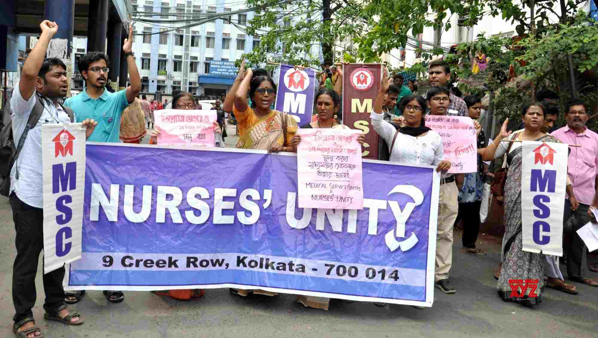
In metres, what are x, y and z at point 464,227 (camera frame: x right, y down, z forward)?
(2.11, 0.74, 7.57)

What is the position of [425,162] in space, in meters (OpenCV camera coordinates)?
(1.13, -0.06, 5.28)

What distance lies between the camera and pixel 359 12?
1831 centimetres

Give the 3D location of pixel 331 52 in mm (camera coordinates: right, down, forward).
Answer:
(1008, -3643, 18562)

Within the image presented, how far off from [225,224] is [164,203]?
52 cm

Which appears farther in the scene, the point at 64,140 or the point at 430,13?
the point at 430,13

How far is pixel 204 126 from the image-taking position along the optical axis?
206 inches

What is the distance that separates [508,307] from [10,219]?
6286mm

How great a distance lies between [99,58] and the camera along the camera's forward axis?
4781 millimetres

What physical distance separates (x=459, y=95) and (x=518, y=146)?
2813 mm

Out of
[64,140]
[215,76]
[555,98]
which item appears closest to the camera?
[64,140]

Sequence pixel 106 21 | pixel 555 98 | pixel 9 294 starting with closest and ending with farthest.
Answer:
pixel 9 294 < pixel 555 98 < pixel 106 21

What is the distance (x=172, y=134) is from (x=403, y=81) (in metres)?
6.90

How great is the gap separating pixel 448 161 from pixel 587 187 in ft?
6.60

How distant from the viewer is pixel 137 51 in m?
66.0

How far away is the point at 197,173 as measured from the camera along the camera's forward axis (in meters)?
4.82

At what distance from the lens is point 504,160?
6391 mm

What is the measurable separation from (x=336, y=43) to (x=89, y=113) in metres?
22.0

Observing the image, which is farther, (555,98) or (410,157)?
(555,98)

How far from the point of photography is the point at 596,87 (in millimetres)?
7996

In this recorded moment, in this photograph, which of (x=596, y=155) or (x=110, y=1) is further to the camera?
(x=110, y=1)

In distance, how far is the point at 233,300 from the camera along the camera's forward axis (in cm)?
504

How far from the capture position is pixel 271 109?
5.30 m
